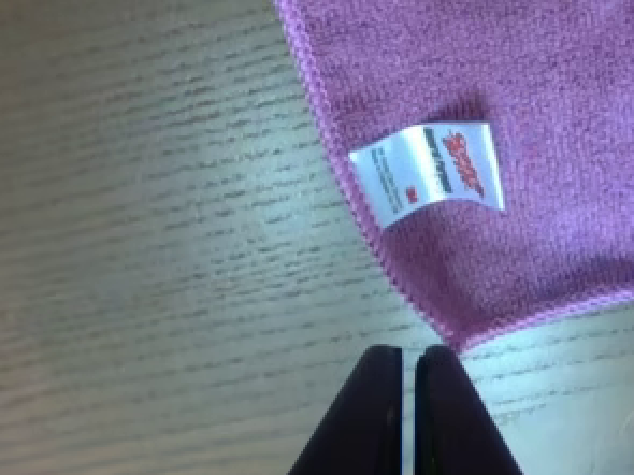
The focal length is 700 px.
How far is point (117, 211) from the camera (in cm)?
17.4
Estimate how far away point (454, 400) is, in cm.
7.5
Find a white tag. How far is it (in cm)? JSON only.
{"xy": [430, 164], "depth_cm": 16.1}
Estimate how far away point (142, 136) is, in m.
0.17
